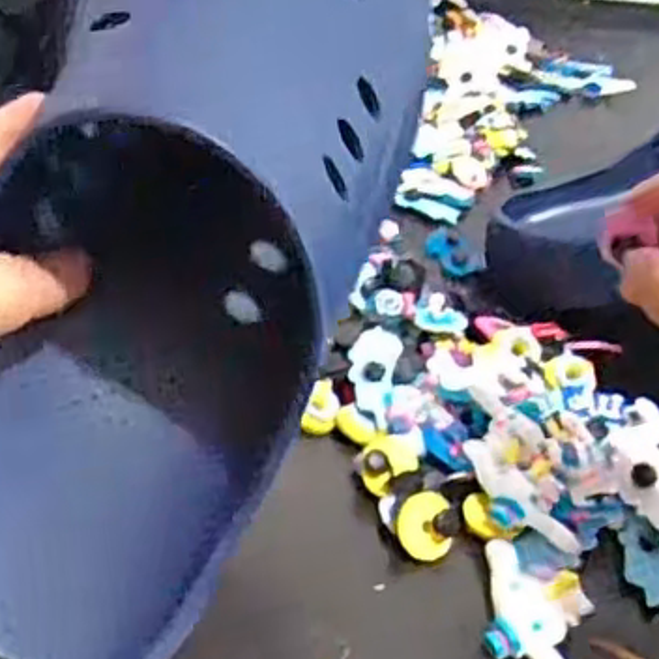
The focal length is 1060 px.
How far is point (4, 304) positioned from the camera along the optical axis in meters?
0.284

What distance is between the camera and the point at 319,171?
300 millimetres

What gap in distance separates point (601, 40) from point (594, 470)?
74.1 cm

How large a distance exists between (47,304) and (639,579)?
0.248m

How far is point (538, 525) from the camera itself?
407 mm

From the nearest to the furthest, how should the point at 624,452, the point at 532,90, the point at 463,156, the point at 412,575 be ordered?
the point at 412,575
the point at 624,452
the point at 463,156
the point at 532,90

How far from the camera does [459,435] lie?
1.473ft

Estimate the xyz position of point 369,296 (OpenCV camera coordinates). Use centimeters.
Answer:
(2.0, -1.6, 53.0)

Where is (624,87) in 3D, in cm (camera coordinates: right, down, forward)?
(23.1, -19.1, 84.9)

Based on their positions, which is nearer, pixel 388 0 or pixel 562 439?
pixel 388 0

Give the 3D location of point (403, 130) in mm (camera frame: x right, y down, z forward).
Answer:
(24, -65, 347)

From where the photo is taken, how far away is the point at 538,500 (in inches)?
16.34

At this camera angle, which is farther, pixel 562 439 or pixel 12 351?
pixel 562 439

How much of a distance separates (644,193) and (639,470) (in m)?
0.125

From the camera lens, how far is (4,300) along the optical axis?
0.284 m

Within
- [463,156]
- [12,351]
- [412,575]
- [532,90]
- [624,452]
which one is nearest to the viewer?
[12,351]

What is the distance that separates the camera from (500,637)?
14.68 inches

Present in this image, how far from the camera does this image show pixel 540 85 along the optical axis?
2.721ft

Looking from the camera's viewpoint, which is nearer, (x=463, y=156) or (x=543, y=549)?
(x=543, y=549)

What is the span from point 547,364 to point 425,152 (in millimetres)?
224

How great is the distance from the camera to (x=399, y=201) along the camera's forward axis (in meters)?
0.641

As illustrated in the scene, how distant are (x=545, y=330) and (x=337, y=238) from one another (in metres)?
0.261

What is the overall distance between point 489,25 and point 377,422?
1.780 feet
